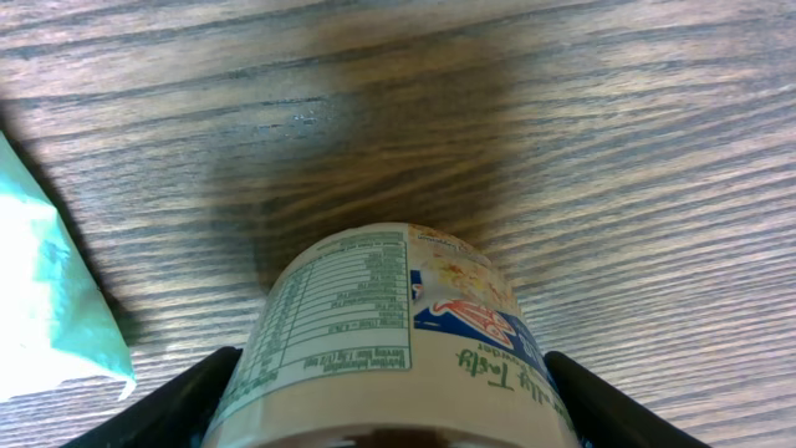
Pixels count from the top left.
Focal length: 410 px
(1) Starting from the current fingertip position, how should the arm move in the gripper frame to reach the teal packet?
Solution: 77 mm to the left, 7 mm up, 0 mm forward
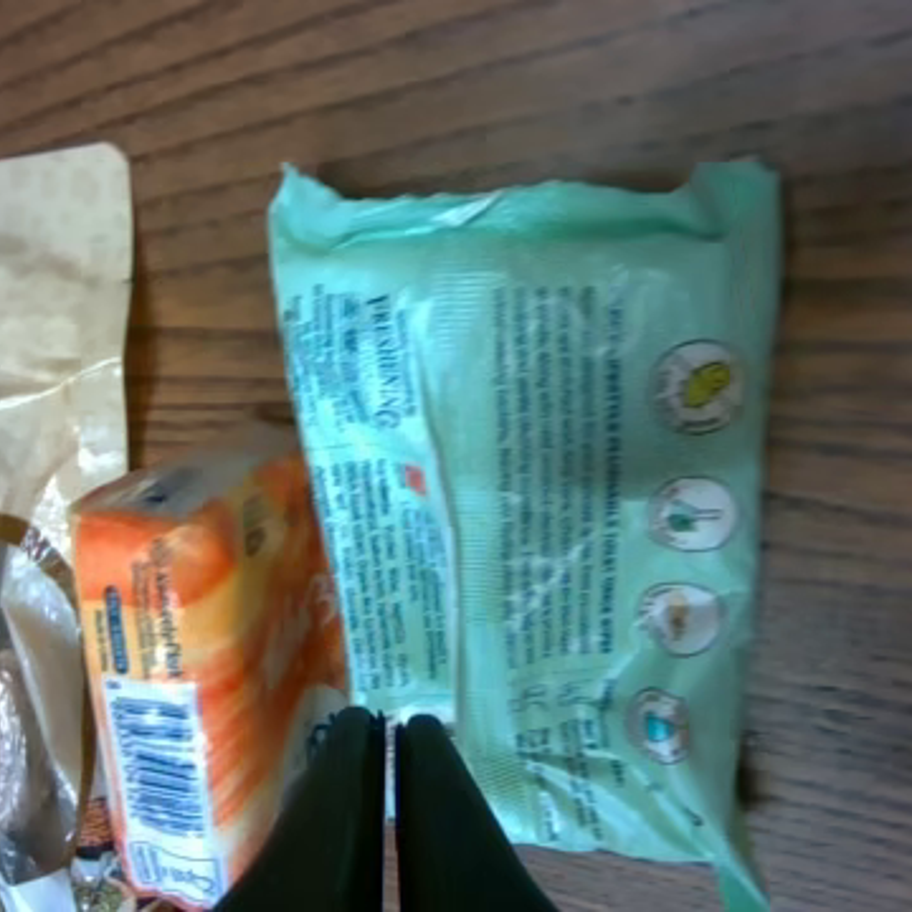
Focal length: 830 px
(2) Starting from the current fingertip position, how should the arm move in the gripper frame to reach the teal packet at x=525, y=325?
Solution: 18 mm to the right, 40 mm up, 39 mm forward
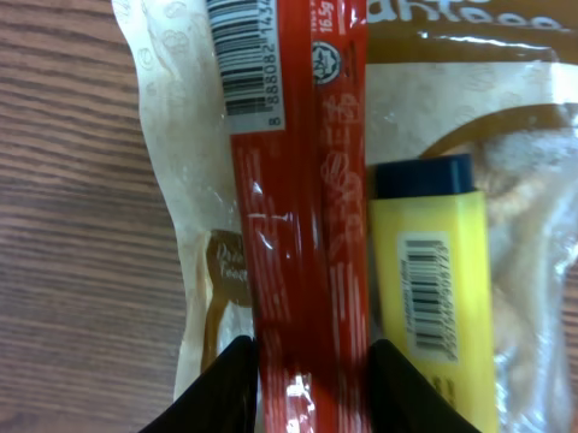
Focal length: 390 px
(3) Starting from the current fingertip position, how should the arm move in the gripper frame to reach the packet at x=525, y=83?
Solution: 56 mm to the right, 60 mm up, 39 mm forward
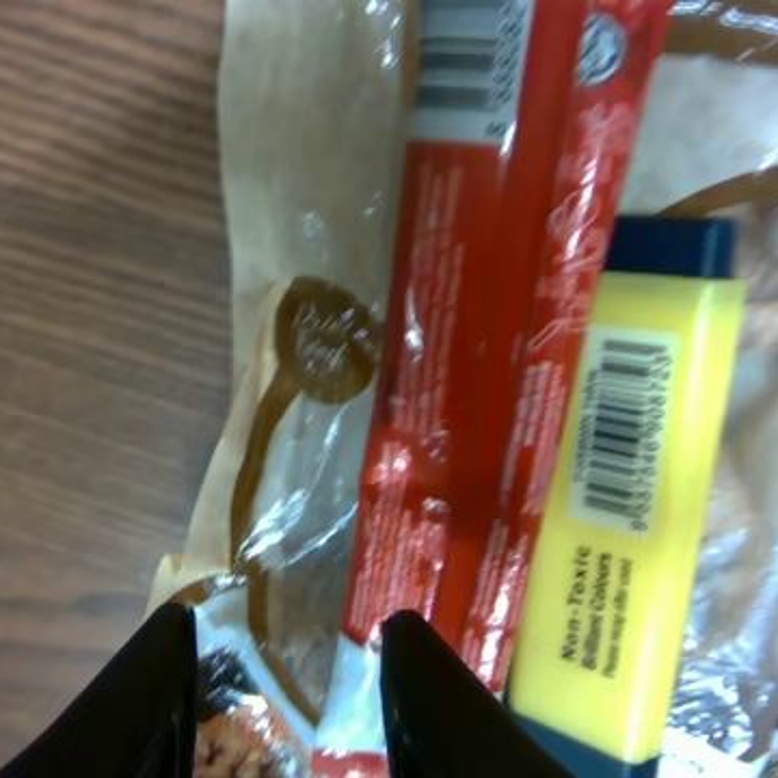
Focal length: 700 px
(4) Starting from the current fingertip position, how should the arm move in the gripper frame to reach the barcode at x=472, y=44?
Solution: 22 mm to the right, 74 mm up, 26 mm forward
